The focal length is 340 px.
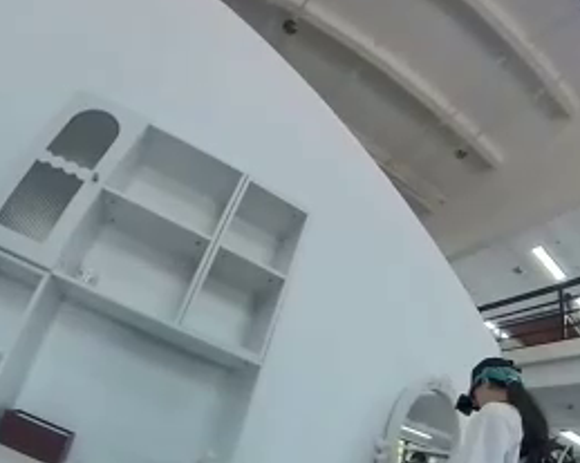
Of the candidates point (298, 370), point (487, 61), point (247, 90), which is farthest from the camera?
point (487, 61)

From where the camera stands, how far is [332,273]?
1622mm

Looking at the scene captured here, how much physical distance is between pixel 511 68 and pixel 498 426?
5.467 metres

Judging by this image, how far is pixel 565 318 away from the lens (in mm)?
3648

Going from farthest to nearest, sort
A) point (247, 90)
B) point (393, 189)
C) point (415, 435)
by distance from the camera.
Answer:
point (393, 189), point (247, 90), point (415, 435)

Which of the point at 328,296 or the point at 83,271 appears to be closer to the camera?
the point at 83,271

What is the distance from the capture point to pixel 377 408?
142.1cm

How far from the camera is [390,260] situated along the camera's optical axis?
1.877 m

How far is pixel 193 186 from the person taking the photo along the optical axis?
57.05 inches

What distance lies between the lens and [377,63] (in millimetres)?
4936

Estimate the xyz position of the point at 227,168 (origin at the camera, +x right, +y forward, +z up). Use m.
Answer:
(-0.235, 1.318, 0.244)

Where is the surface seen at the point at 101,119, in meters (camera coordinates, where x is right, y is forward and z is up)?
(-0.660, 1.159, 0.435)

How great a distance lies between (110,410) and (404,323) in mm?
1473

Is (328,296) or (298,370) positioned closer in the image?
(298,370)

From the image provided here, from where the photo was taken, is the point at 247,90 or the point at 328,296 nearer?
the point at 328,296

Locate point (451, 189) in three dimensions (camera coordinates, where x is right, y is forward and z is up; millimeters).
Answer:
(3010, 6312, 902)

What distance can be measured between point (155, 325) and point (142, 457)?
18.69 inches

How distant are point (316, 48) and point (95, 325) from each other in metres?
4.967

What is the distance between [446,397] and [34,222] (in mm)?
1985

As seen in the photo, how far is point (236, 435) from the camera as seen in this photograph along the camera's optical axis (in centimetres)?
88.4

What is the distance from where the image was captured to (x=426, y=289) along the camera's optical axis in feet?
6.365

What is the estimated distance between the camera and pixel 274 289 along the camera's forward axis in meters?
1.242

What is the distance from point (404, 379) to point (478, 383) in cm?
55.5
